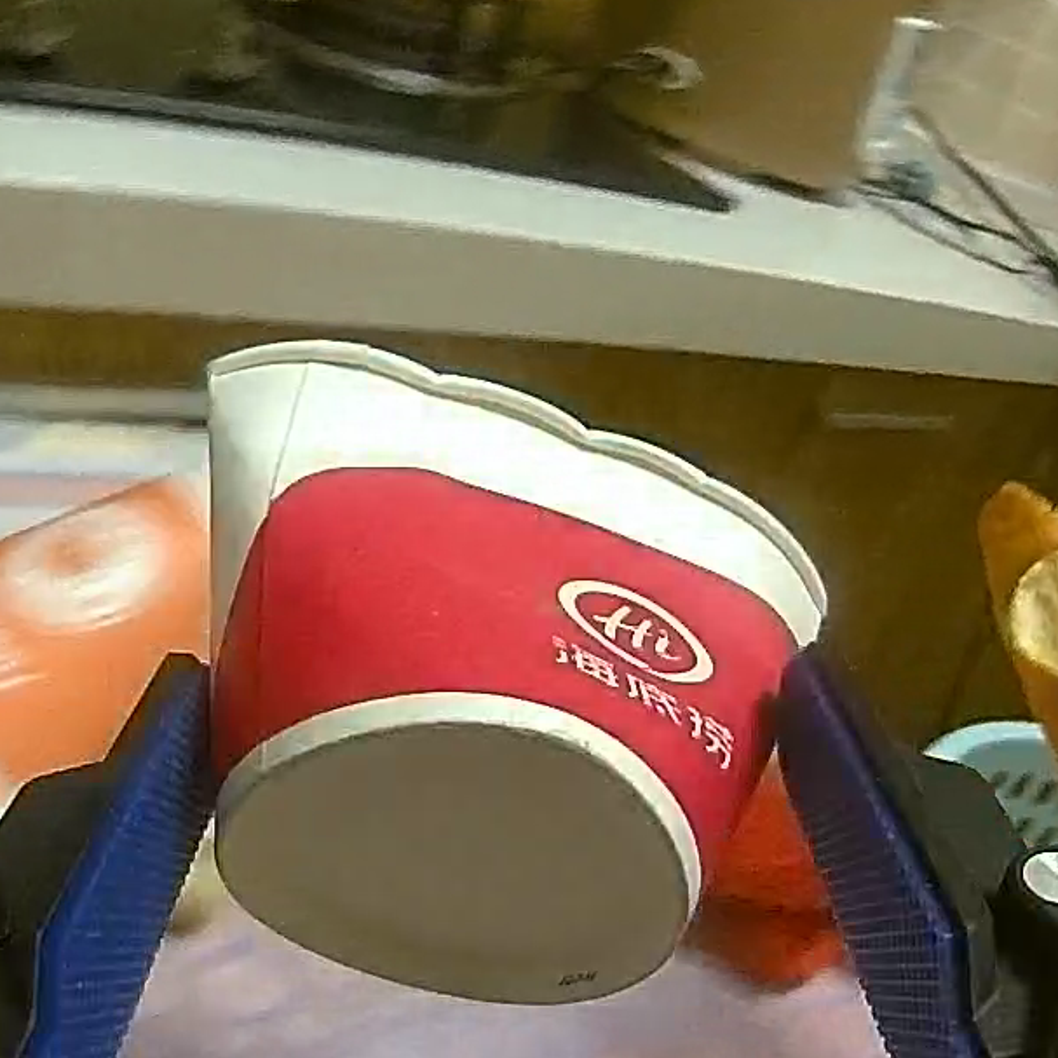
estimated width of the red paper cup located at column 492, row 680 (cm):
6.3
